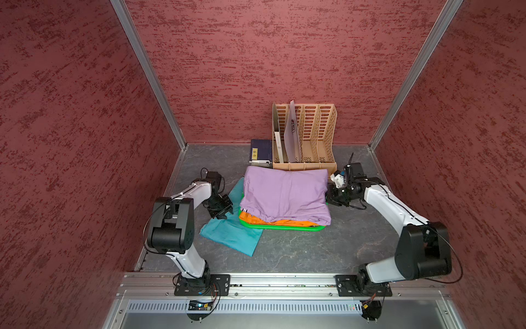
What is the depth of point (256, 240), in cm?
84.3
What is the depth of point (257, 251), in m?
0.84
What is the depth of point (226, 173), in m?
1.10
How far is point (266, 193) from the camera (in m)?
0.86
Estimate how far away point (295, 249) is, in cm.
84.5
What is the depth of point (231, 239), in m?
0.84
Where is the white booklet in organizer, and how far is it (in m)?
(279, 146), 0.924 m
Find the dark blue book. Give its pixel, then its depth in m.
(260, 149), 1.201 m
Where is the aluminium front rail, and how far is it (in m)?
(420, 301), 0.775 m
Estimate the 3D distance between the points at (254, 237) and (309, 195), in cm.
29.7
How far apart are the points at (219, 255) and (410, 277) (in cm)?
66.1
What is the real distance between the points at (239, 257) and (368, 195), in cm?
56.2
